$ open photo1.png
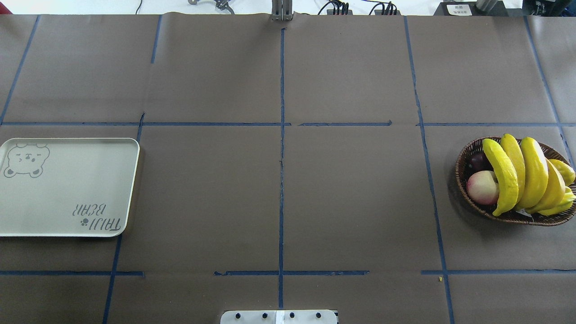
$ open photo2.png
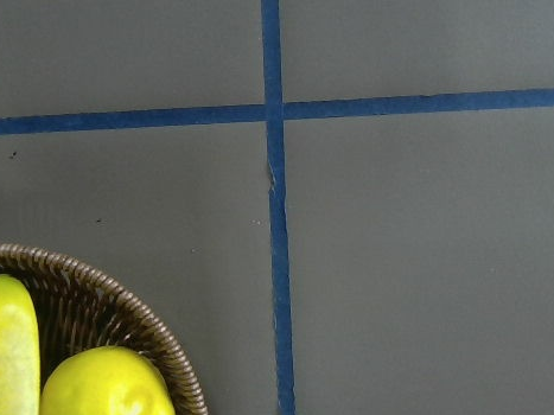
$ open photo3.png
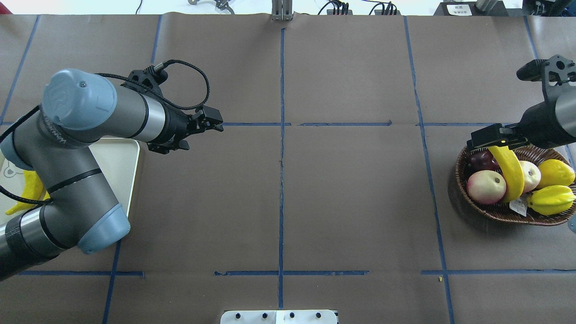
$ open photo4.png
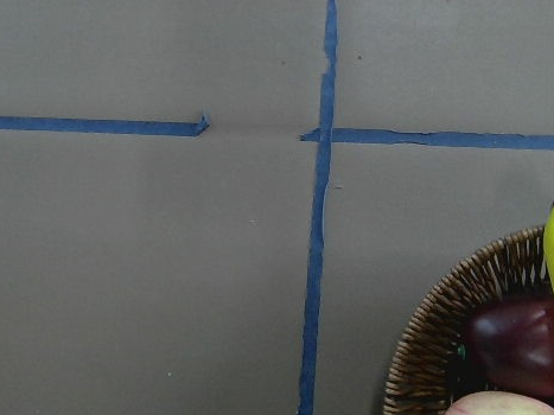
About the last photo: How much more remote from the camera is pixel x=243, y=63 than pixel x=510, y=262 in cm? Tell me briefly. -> Just about 7.4 centimeters.
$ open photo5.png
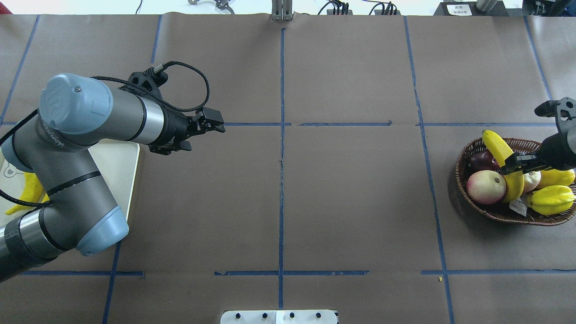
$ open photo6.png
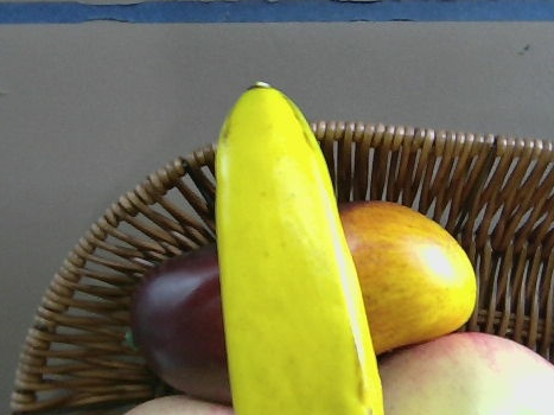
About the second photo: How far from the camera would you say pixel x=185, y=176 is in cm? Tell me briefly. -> Around 33.0 centimeters.
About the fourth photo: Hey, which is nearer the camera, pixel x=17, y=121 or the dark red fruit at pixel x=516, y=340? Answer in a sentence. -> It looks like the dark red fruit at pixel x=516, y=340 is nearer.
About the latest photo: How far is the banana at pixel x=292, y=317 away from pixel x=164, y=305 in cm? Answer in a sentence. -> They're about 6.7 centimeters apart.
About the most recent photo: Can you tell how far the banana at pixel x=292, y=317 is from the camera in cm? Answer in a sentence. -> The camera is 13.6 centimeters from the banana at pixel x=292, y=317.
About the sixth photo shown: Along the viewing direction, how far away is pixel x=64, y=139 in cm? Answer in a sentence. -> It's about 24.8 centimeters away.
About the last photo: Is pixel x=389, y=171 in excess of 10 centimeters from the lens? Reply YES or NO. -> YES
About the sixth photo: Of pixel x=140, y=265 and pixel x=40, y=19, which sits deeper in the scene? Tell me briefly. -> Pixel x=40, y=19, by depth.
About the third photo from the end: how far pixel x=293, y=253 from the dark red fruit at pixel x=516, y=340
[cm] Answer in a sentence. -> I'd say 14.9 centimeters.
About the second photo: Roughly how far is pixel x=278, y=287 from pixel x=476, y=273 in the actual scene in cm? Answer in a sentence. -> That's roughly 11.9 centimeters.
